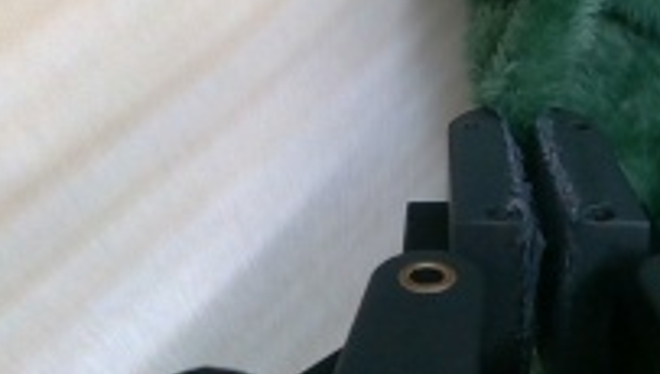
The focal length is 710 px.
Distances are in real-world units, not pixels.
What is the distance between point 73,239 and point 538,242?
0.322 ft

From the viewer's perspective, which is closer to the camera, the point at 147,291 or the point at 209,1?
the point at 147,291

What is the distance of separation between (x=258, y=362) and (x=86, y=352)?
31 millimetres

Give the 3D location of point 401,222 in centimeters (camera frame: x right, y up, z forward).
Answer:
(1.5, -0.7, 14.6)

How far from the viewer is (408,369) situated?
6.1 centimetres

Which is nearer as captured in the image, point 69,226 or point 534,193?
point 534,193

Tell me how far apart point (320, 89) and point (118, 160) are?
4.4cm

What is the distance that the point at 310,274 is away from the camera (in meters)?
0.143

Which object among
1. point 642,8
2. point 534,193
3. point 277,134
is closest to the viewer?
point 534,193

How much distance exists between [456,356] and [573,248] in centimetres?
2.3

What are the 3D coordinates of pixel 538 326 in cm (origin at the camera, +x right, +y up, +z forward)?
(2.5, -1.7, 8.5)

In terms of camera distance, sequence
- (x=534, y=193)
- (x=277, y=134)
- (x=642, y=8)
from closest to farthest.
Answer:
(x=534, y=193)
(x=642, y=8)
(x=277, y=134)

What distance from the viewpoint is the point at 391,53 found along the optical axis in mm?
162

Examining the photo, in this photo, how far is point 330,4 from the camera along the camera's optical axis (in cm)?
16.8

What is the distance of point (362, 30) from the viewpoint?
0.165 metres

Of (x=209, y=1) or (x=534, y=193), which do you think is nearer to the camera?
(x=534, y=193)

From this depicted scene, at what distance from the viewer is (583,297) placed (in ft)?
0.251

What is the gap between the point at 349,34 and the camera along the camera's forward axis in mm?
165

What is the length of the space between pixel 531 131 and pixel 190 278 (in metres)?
0.073

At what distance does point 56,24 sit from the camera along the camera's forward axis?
169 millimetres

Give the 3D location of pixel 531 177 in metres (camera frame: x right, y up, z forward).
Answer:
(0.029, 0.001, 0.098)

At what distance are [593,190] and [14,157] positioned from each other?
0.397ft

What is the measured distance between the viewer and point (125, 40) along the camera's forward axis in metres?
0.167
